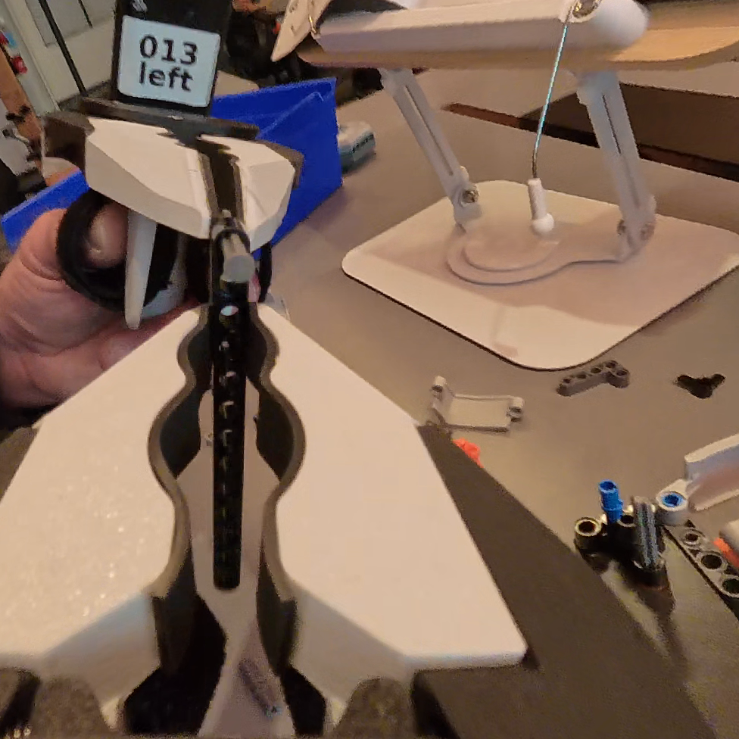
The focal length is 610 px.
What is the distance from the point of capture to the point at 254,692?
24.9 cm

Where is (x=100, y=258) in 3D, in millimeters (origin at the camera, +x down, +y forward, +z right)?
(-38, 190, -93)

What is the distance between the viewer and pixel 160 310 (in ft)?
0.711

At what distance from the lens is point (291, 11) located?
46.3 cm

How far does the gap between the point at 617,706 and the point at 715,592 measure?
143 mm

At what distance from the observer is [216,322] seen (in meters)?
0.126

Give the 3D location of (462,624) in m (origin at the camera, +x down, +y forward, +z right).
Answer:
(0.028, 0.071, 0.009)

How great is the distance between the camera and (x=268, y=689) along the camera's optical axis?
0.251 meters

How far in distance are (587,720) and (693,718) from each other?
10mm

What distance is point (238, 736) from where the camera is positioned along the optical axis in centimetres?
23.8

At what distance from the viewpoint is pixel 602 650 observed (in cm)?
7.2

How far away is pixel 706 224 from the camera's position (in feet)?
1.511

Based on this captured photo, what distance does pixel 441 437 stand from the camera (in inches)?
3.89

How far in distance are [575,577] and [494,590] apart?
0.011 metres

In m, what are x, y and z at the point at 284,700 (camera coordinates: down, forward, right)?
(0.136, 0.248, -0.039)

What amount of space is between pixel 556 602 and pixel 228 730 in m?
0.218
